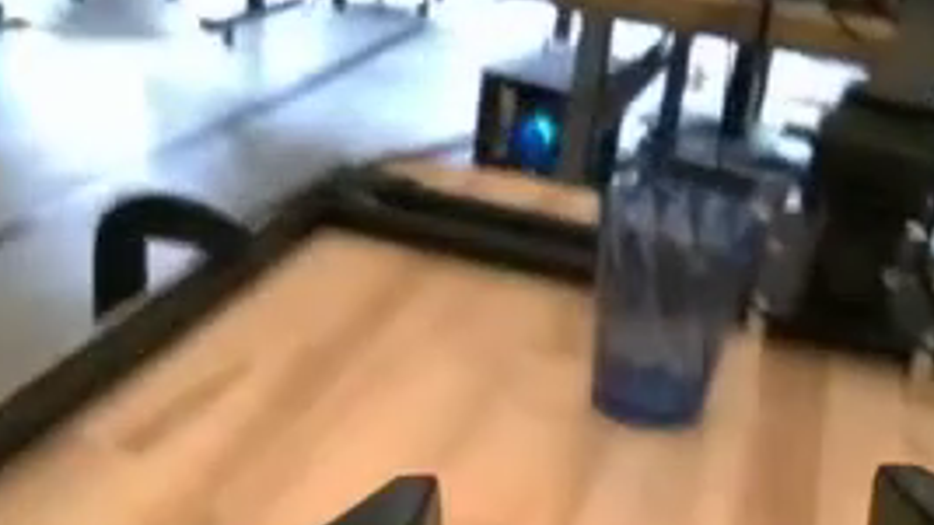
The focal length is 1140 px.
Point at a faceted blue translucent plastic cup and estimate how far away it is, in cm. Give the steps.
Location: (680, 225)
Edges: (668, 426), (682, 178)
Size in the image = sqrt((682 - 668)^2 + (426 - 178)^2) = 248 px
Actual size ≈ 13.6 cm
Depth = focal length * actual size / size in the image = 1140 * 13.6 / 248 = 62.5 cm
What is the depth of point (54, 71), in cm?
359.5
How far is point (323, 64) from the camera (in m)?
4.096
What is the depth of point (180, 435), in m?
0.551
